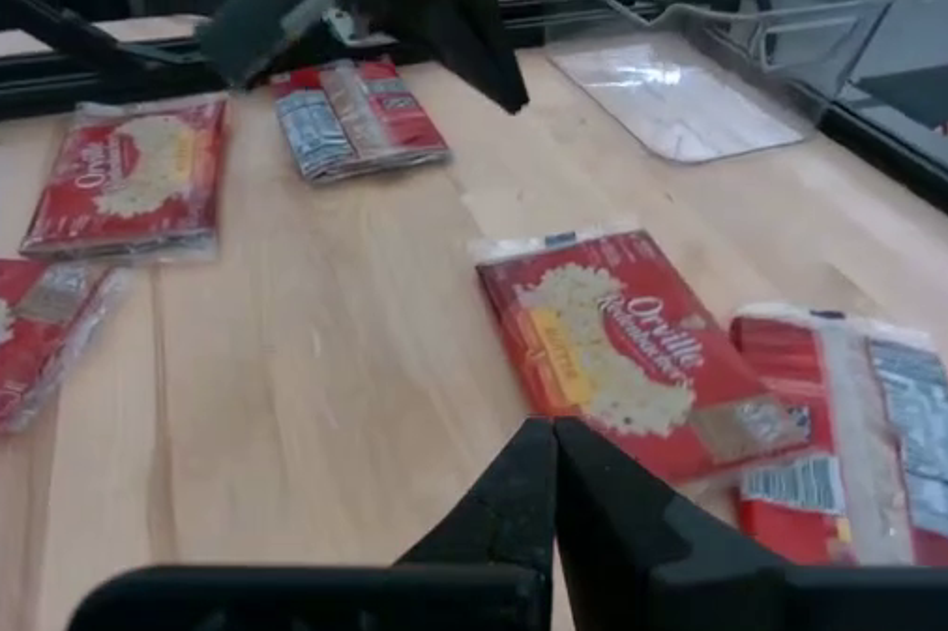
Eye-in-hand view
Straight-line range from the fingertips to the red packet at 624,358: 19 centimetres.
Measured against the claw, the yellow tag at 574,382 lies right.
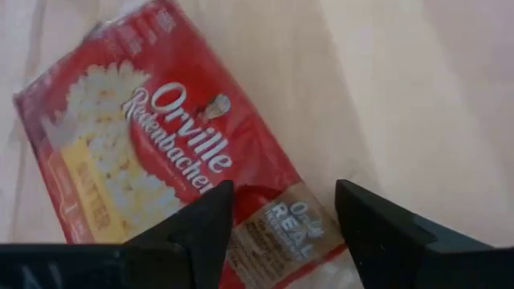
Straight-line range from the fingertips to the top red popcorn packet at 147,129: 7 centimetres.
